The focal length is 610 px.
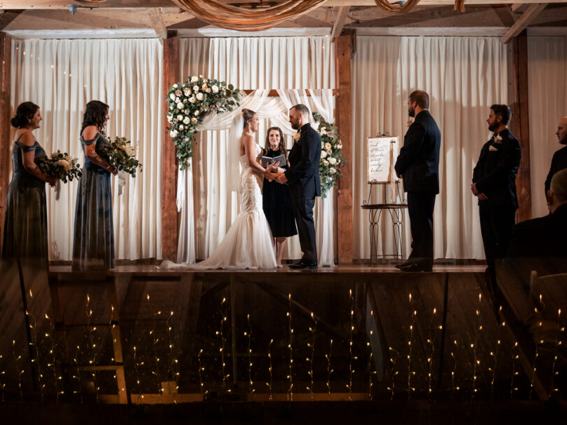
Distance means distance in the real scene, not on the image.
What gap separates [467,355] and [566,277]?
0.66 meters

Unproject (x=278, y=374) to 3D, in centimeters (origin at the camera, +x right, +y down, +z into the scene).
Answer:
(-2, 80, 299)

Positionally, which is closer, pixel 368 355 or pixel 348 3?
pixel 368 355

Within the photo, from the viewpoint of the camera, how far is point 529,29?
831cm

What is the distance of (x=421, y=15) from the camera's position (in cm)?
817

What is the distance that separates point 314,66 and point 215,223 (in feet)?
8.37

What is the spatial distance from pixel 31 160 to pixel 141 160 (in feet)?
9.70

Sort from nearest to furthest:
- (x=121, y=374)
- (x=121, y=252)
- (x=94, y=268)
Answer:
1. (x=121, y=374)
2. (x=94, y=268)
3. (x=121, y=252)

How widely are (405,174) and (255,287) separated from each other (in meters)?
2.33

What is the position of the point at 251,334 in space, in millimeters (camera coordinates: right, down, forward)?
(-175, 670, 3300)

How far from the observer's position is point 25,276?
428cm

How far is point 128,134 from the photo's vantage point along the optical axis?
8246 millimetres

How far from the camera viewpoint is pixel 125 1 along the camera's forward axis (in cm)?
683

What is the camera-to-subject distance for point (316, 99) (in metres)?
7.89

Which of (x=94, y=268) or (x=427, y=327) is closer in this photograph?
(x=427, y=327)

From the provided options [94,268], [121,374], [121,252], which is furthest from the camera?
[121,252]

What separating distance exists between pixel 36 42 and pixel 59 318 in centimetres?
621

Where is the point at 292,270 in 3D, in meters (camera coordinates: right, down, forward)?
(0.09, 0.57, 5.97)

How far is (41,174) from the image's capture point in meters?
5.42

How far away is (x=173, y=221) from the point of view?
7869 mm

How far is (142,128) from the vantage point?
8.29 m

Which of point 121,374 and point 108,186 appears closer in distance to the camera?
point 121,374

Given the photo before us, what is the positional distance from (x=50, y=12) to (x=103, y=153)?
3514mm
